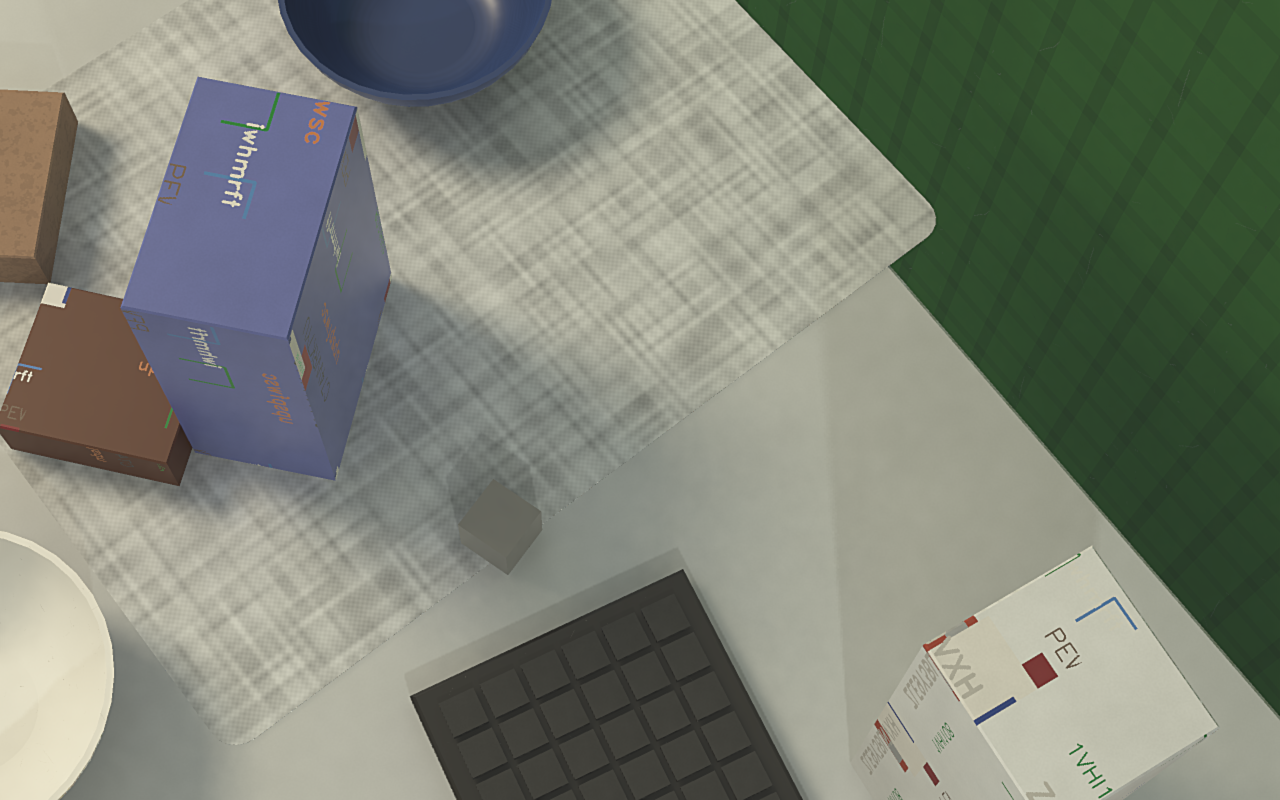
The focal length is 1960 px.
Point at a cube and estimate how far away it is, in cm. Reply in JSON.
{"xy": [500, 527], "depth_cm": 84.5}
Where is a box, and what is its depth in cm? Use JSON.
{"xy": [263, 277], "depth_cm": 74.3}
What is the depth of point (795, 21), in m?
1.58
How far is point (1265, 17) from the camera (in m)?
1.08
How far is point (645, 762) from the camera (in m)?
0.82
